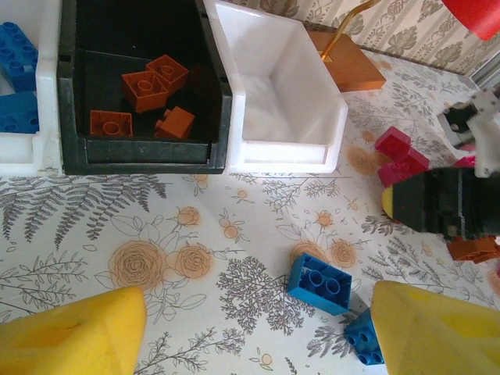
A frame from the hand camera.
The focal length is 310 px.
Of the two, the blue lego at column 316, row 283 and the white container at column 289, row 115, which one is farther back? the white container
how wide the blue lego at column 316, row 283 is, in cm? ~3.5cm
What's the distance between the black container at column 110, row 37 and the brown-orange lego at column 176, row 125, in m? ~0.133m
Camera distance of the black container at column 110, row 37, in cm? ~30.6cm
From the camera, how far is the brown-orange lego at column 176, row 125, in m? ~0.262m
